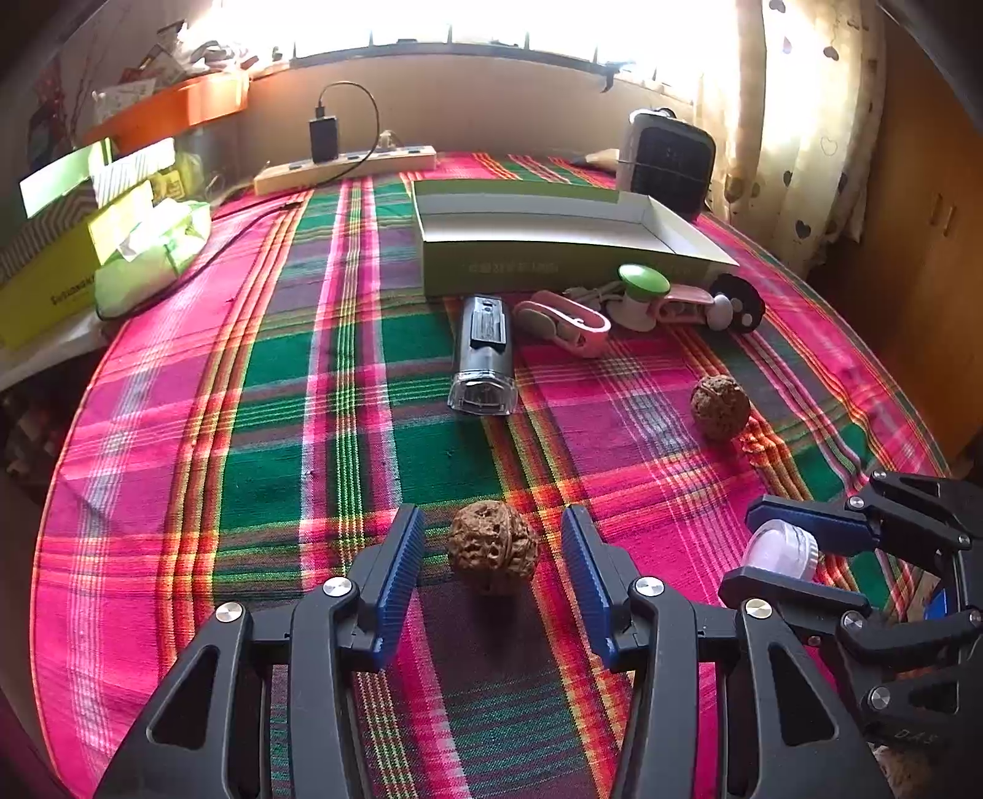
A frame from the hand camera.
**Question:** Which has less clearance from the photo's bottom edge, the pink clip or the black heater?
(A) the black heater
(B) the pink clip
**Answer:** (B) the pink clip

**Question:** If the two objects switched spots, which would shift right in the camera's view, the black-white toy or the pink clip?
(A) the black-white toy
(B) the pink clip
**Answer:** (B) the pink clip

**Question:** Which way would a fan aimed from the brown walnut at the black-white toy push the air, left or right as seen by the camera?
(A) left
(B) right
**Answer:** (B) right

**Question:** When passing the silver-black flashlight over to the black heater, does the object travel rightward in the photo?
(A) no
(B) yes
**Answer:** (B) yes

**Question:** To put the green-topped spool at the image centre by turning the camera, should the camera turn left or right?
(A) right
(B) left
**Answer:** (A) right

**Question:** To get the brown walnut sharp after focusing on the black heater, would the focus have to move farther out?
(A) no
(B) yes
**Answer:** (A) no

